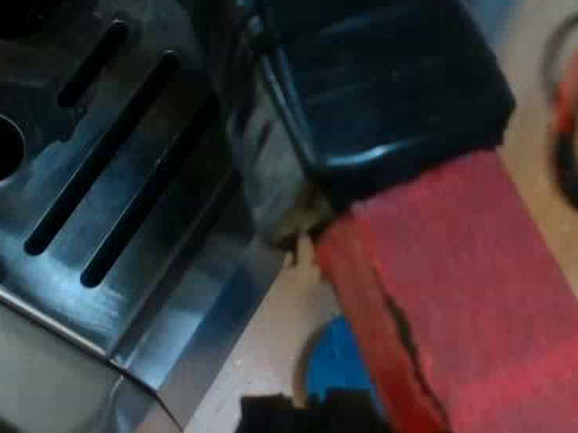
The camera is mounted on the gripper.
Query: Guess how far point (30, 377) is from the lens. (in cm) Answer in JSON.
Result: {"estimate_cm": 22.2}
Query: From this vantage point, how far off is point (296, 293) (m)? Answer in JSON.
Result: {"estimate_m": 0.297}
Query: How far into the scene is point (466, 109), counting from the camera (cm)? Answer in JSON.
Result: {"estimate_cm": 14.8}
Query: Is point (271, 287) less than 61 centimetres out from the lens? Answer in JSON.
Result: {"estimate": true}
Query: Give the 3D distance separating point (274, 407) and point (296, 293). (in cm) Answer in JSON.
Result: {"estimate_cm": 18.6}
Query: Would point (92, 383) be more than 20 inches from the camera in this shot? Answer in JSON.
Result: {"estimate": false}
